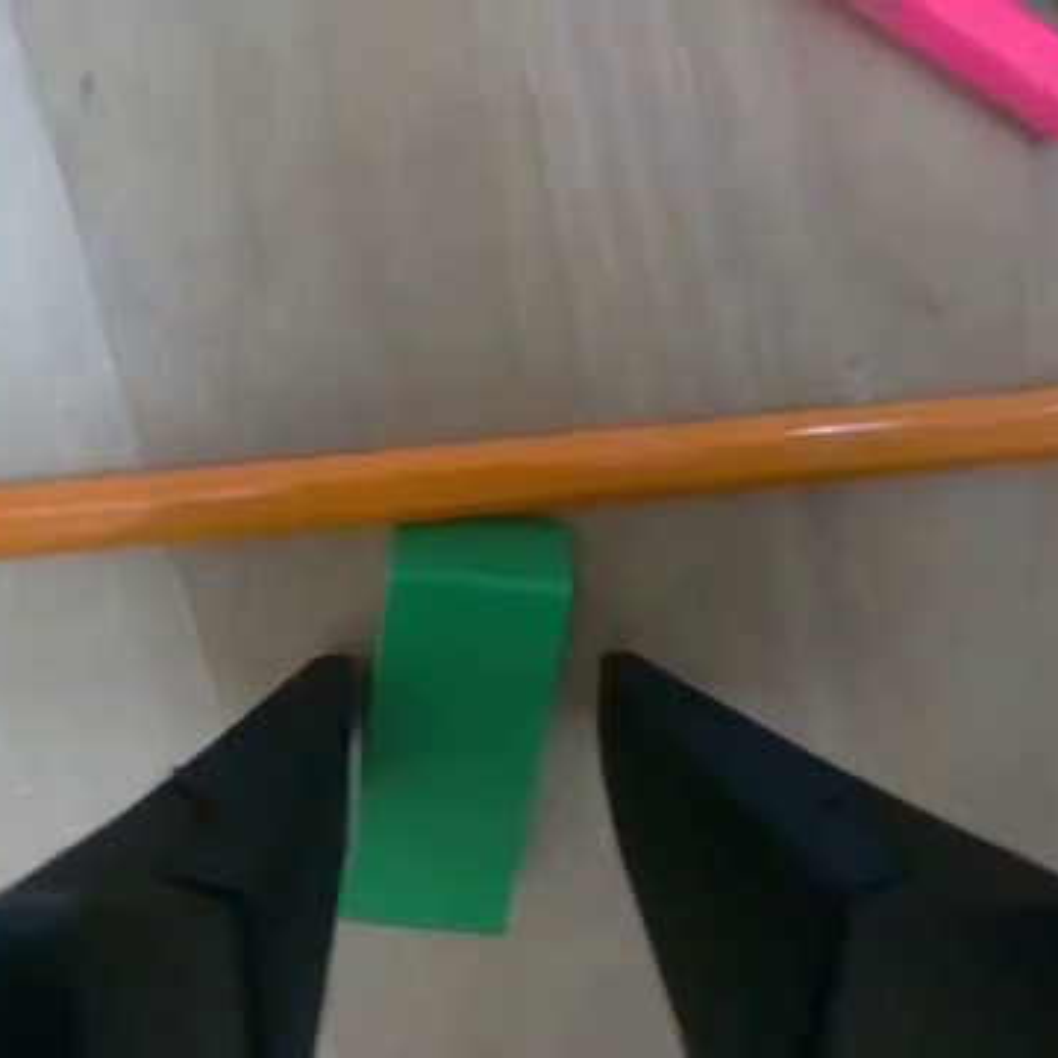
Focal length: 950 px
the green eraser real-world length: 4 cm
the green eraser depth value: 9 cm
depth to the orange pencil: 9 cm
